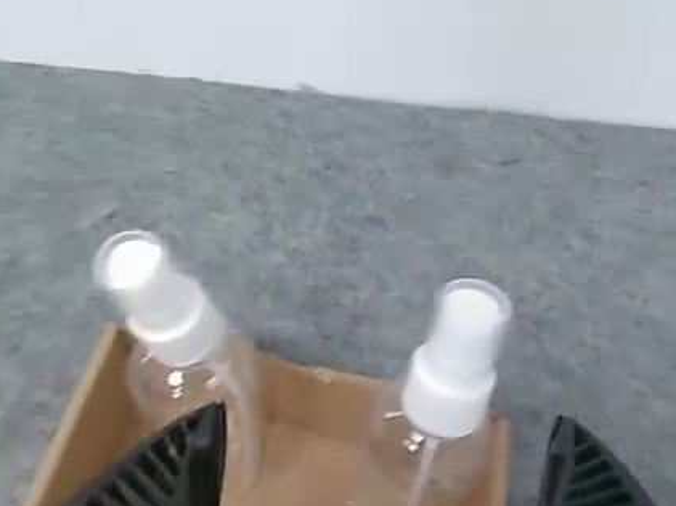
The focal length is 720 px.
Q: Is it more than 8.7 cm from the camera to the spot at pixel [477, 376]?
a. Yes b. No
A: a
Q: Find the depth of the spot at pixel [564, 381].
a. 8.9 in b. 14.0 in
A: b
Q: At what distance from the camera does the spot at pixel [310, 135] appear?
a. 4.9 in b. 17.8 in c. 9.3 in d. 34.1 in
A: b
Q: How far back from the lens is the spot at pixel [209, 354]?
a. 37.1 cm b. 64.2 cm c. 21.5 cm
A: c
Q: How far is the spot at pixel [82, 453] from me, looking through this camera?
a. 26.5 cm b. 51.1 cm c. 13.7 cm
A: a
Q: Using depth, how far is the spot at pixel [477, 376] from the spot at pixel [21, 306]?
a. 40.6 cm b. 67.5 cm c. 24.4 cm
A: c
